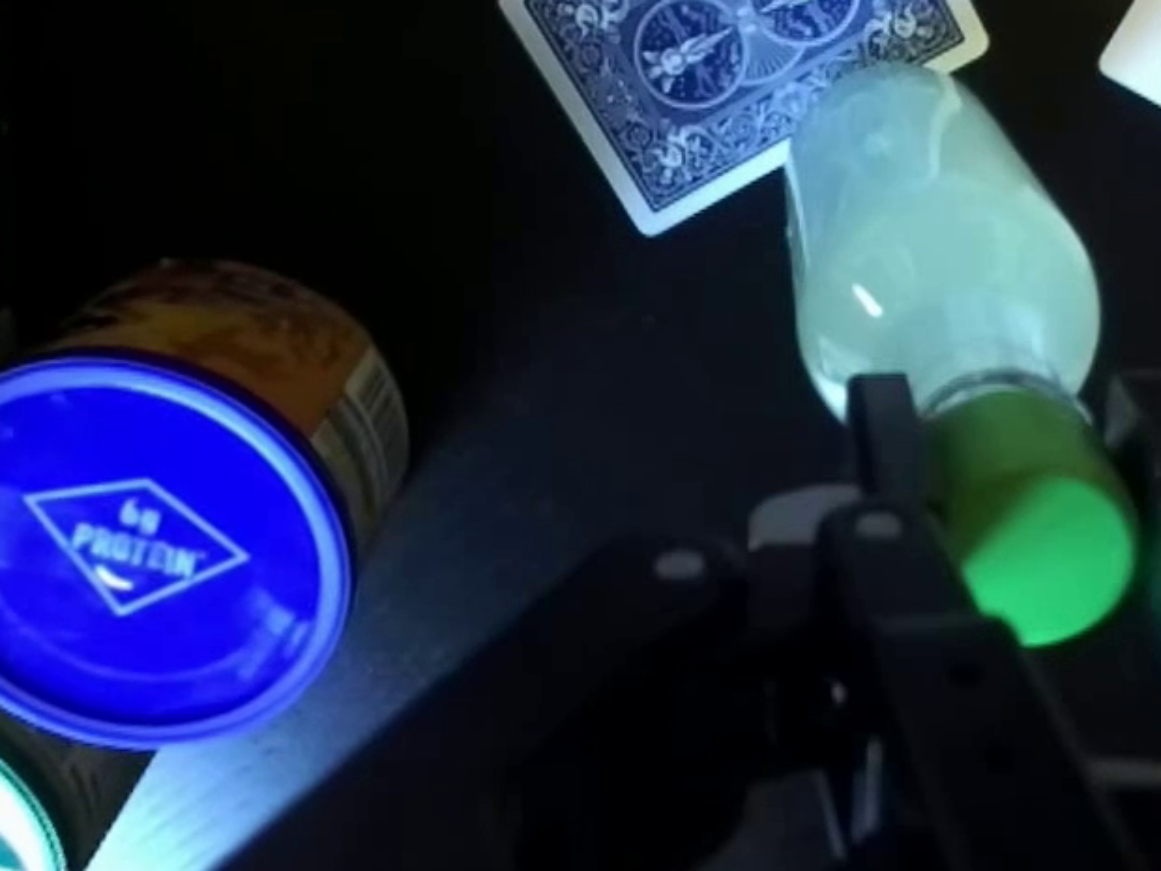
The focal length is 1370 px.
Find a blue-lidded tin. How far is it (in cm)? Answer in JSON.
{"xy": [150, 482], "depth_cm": 26.4}
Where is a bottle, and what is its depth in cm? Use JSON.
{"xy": [950, 300], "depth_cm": 19.3}
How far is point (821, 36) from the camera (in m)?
0.30
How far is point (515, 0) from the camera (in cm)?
29.2
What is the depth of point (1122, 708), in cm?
66.7
